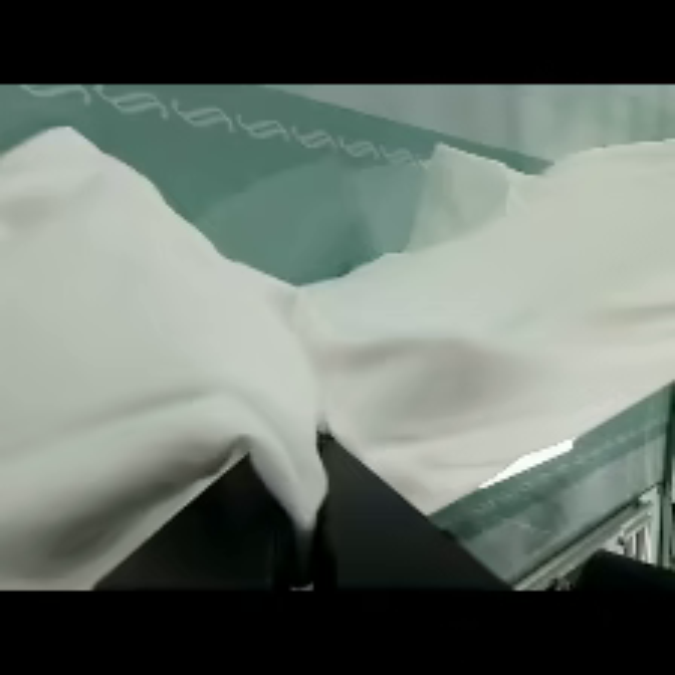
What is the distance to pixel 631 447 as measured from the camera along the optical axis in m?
0.680

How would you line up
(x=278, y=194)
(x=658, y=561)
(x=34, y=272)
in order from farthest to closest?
(x=658, y=561), (x=278, y=194), (x=34, y=272)

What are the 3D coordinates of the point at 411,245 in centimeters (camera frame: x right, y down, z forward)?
(5.6, -6.0, 42.2)

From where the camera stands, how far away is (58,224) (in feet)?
0.846

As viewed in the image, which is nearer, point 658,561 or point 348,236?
point 348,236

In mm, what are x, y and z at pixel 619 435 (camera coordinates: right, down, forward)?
(276, 78, 655)

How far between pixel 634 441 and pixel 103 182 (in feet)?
1.906

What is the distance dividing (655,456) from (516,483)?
280 millimetres

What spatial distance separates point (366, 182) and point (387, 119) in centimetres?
4.1

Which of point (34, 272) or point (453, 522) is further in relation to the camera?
point (453, 522)

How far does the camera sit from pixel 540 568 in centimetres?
55.7

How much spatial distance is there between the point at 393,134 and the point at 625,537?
44.7 cm

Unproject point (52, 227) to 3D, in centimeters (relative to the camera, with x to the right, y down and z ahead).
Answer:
(-9.3, -4.3, 25.7)

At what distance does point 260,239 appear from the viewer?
0.337 metres

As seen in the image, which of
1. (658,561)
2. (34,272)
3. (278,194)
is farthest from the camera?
(658,561)

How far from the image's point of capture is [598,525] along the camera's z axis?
630 millimetres

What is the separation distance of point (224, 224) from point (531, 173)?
28.1 cm

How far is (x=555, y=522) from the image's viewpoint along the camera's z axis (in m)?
0.576

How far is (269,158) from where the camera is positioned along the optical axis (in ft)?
1.113

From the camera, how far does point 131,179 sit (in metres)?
0.280

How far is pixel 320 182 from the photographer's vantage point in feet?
1.198

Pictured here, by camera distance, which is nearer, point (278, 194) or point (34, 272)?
point (34, 272)

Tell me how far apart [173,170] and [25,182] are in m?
0.066
